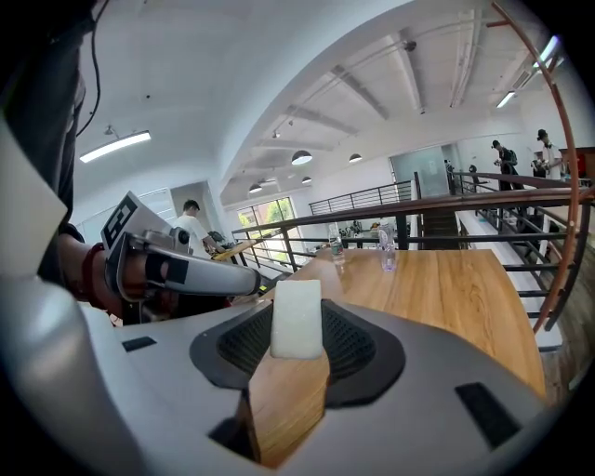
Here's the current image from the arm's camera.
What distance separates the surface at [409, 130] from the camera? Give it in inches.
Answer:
approximately 130.9 in
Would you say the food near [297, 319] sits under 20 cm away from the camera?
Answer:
yes
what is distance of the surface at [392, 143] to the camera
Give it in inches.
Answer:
approximately 154.8 in
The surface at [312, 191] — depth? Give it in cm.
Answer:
approximately 709.1 cm
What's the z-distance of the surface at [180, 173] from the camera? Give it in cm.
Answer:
approximately 226.8 cm
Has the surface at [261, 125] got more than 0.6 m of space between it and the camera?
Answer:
yes
